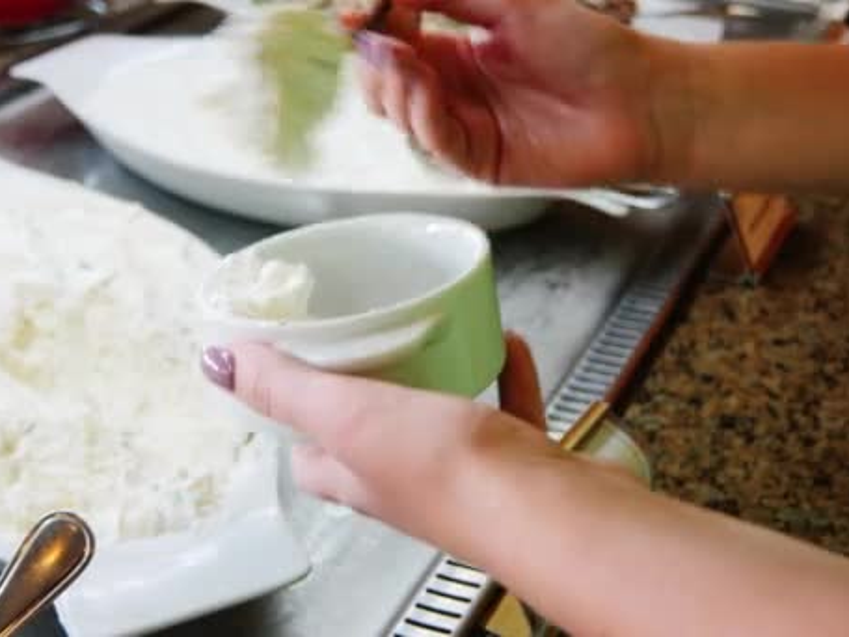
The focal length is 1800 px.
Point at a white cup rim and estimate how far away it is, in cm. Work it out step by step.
Position in the image: (373, 313)
Edge pixels: (202, 310), (488, 243)
Span in the image = √((488 − 202)² + (310 − 243)²) = 294 px
Actual span ≈ 9.5 cm
Depth = focal length × actual span / span in the image = 1800 × 9.5 / 294 = 58.2 cm
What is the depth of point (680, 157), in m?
0.673
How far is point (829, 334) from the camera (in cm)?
75.1
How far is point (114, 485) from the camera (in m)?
0.616
